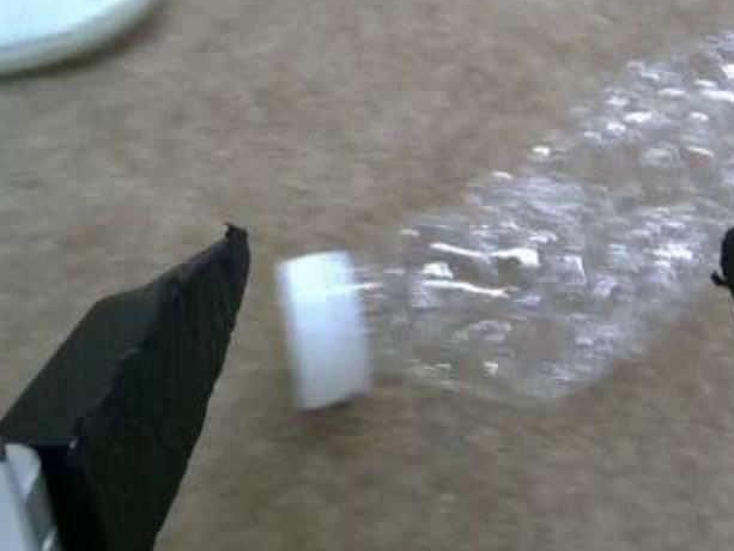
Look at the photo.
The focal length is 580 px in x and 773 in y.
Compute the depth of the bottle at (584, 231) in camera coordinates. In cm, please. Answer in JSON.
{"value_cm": 18}

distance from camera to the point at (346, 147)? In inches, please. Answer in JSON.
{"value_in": 11}

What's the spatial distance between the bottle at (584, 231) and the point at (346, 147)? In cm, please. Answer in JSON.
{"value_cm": 12}

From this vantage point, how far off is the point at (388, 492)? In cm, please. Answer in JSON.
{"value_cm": 17}

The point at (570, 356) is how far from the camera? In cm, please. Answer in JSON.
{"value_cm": 18}

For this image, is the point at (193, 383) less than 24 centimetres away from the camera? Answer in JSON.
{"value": true}

